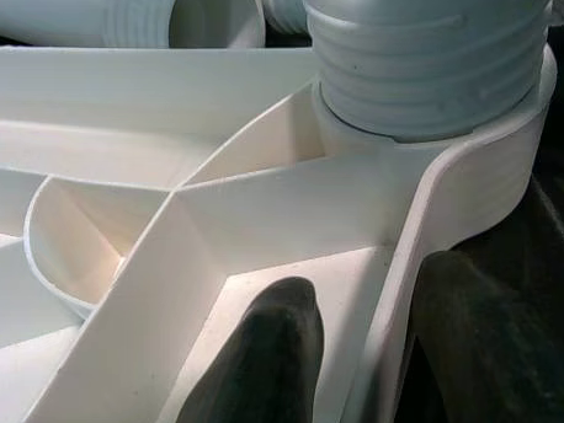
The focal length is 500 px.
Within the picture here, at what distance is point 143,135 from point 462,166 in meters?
0.148

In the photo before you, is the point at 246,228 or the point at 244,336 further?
the point at 246,228

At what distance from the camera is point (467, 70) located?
0.095 metres

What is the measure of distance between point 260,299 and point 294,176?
46 millimetres

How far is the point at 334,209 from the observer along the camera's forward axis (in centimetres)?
13.0

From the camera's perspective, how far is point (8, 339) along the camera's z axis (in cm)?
15.0

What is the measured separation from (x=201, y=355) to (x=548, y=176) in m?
0.104

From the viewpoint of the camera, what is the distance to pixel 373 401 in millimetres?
80

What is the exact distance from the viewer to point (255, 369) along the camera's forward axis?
65mm

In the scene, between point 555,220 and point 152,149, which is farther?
point 152,149

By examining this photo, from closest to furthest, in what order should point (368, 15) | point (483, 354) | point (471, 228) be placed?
point (483, 354) → point (368, 15) → point (471, 228)

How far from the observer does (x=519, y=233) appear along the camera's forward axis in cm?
12.1

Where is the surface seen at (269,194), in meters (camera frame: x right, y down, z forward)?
(-0.003, -0.004, 0.130)

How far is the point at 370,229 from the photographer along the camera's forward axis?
13.3cm

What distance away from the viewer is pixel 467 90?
0.098 m

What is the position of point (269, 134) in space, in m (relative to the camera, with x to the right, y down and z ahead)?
(-0.003, -0.023, 0.152)

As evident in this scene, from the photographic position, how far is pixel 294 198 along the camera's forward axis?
0.129 metres

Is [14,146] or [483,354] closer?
[483,354]

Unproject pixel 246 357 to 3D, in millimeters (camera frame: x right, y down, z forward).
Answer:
(-5, 20, 68)

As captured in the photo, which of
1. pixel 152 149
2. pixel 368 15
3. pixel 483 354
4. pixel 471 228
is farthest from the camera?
pixel 152 149

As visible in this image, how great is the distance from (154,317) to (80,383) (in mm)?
25

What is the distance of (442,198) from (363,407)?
4.9 cm

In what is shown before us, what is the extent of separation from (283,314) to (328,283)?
60 mm
